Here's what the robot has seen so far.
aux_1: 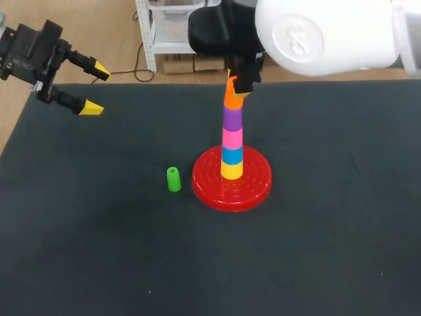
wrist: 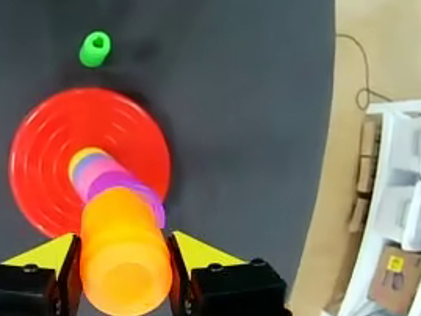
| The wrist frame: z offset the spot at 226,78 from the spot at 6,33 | 114 millimeters |
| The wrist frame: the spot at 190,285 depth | 89 millimeters |
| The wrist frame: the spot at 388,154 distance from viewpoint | 1429 millimeters |
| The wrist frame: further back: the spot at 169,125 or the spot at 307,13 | the spot at 307,13 |
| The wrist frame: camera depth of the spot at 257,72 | 419 millimeters |
